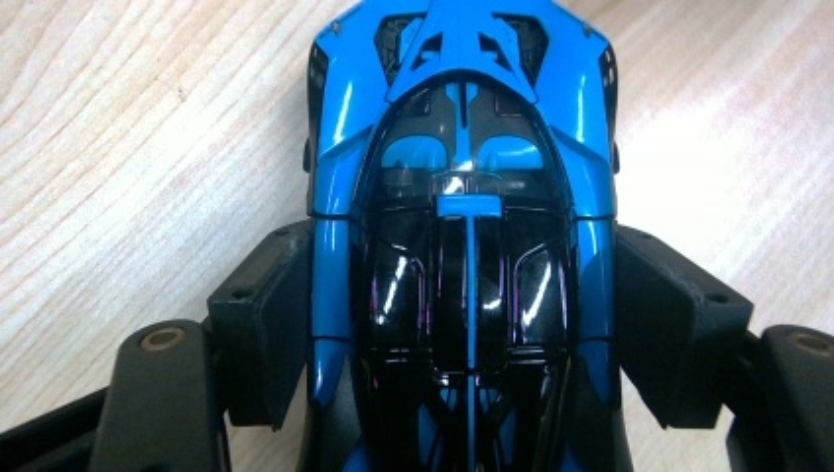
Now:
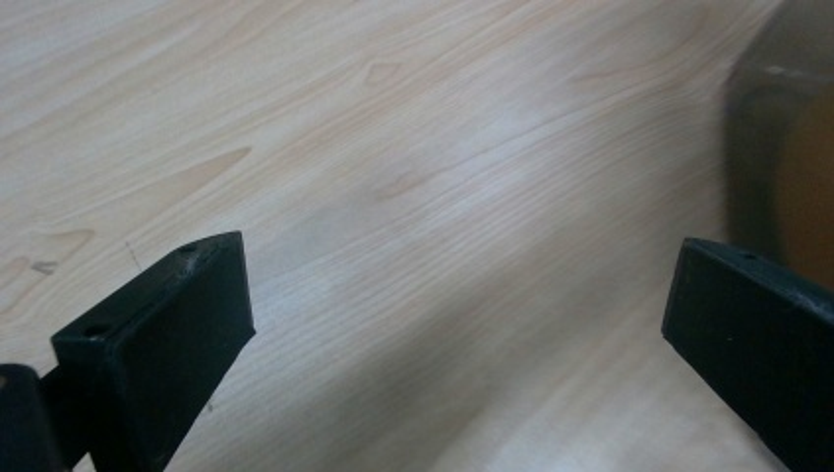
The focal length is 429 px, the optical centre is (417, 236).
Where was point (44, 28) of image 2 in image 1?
out of view
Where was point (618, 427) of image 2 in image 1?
out of view
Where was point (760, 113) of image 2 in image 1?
out of view
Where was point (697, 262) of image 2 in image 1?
on the gripper
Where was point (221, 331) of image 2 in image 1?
on the gripper
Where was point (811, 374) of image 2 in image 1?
on the gripper
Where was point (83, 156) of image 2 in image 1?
out of view
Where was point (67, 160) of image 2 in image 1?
out of view
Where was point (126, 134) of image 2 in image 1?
out of view
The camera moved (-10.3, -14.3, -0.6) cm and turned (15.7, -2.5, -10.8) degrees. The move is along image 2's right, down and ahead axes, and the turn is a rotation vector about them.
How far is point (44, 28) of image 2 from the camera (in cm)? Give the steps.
Match in image 1: out of view, so can't triangulate
Depth: about 21.8 cm
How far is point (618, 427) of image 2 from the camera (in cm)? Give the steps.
Match in image 1: out of view, so can't triangulate
Depth: about 15.5 cm
